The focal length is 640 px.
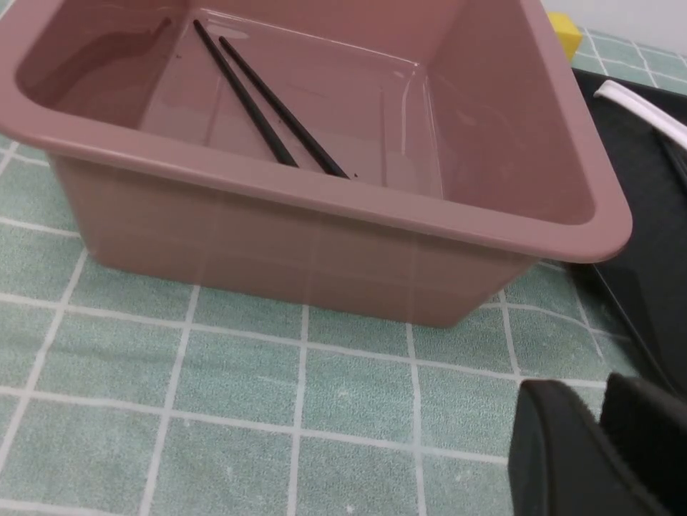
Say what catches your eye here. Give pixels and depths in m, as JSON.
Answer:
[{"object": "container", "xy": [303, 187], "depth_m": 0.203}]

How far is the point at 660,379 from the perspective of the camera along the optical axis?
299 mm

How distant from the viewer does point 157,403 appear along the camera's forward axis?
0.23 m

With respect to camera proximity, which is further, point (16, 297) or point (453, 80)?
point (453, 80)

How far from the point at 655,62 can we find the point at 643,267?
0.31 meters

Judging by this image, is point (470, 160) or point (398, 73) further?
point (398, 73)

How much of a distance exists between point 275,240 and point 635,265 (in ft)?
0.74

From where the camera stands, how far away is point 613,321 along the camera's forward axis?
0.33 metres

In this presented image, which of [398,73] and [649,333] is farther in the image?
[398,73]

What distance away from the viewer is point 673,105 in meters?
0.52

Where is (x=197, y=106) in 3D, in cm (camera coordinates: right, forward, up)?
(-8.1, 36.2, 8.5)

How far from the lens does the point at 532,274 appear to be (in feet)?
1.10

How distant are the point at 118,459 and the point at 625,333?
24.1 cm

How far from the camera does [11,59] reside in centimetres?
20.6

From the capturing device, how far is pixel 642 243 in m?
0.38

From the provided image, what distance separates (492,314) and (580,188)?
8.0 centimetres

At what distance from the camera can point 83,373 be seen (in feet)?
0.77

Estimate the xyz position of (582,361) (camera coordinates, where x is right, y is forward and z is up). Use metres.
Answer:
(0.111, 0.301, -0.048)
